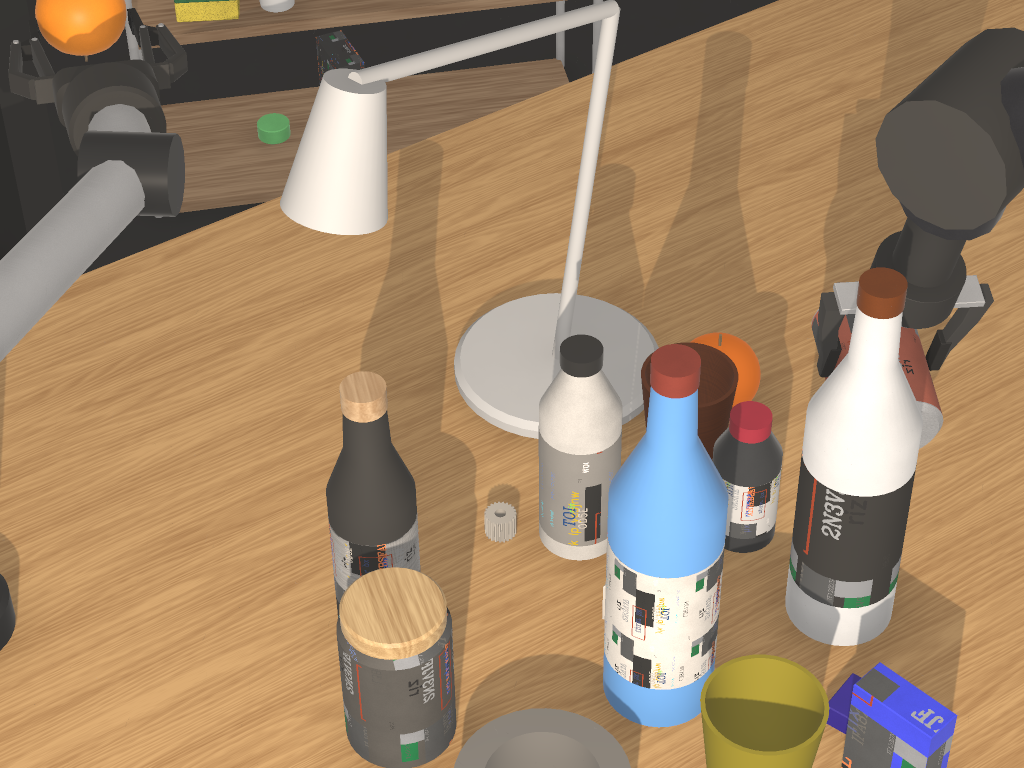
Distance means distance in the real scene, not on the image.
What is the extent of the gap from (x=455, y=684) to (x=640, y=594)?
18.2 centimetres

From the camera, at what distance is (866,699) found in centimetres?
137.7

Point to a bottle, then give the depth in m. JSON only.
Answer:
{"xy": [369, 490], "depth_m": 1.412}

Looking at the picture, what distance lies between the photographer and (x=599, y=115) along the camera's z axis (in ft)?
5.234

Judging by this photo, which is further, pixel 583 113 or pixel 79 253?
pixel 583 113

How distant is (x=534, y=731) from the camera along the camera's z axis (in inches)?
55.34

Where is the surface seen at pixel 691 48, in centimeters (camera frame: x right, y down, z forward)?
(17.2, -32.1, 206.9)

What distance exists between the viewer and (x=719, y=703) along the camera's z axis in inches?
54.32

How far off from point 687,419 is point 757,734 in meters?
0.238

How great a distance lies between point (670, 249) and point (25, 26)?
3.872ft

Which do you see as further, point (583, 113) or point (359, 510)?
point (583, 113)

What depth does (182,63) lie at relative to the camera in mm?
1739

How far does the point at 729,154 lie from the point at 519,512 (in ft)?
1.587

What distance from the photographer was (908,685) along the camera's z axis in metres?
1.377

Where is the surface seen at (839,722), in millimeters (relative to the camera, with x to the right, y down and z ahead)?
(221, 228, 1458)

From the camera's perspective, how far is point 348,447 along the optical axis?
1402 millimetres

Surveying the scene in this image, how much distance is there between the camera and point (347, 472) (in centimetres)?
141.3

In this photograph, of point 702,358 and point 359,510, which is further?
point 702,358
